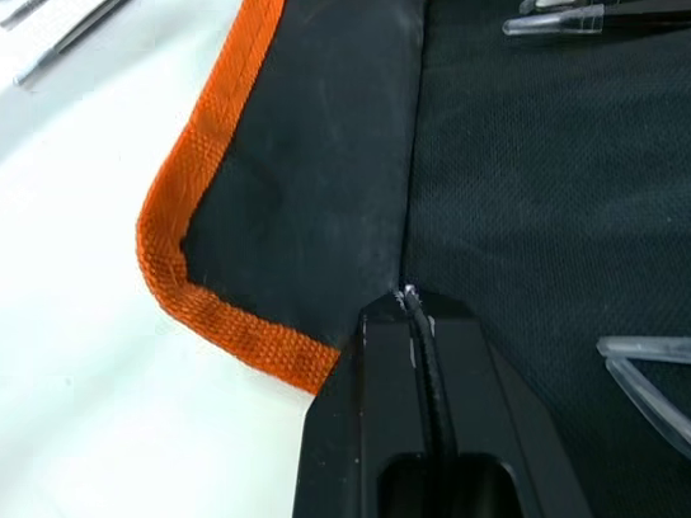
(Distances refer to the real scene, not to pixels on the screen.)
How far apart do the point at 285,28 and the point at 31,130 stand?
0.132 meters

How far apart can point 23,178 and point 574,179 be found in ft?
0.620

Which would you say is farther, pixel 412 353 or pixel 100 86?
pixel 100 86

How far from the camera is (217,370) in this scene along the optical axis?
0.108 m

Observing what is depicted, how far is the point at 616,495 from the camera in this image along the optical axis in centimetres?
7.5

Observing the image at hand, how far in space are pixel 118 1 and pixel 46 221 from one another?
153mm

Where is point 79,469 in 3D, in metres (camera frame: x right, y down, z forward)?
(-0.059, 0.046, 0.109)

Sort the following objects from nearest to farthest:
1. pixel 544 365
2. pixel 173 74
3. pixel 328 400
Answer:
1. pixel 328 400
2. pixel 544 365
3. pixel 173 74

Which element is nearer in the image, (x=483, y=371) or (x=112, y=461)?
(x=483, y=371)

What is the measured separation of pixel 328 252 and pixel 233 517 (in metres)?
0.057

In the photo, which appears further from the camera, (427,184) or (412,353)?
(427,184)

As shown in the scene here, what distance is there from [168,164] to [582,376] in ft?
0.316

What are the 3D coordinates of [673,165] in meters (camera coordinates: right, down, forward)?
(0.068, -0.019, 0.100)

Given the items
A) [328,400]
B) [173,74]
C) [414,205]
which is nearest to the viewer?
[328,400]

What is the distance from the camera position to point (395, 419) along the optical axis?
6.0 cm

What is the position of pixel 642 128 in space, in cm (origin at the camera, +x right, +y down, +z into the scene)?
(6.6, -2.9, 10.8)

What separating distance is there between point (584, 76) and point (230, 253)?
98 mm

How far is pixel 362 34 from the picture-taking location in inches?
5.63

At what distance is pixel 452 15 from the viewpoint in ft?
0.515

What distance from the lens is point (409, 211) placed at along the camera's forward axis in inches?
4.56

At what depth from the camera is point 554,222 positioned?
4.03 inches

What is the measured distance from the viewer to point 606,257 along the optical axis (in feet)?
0.312

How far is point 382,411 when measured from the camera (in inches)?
2.40
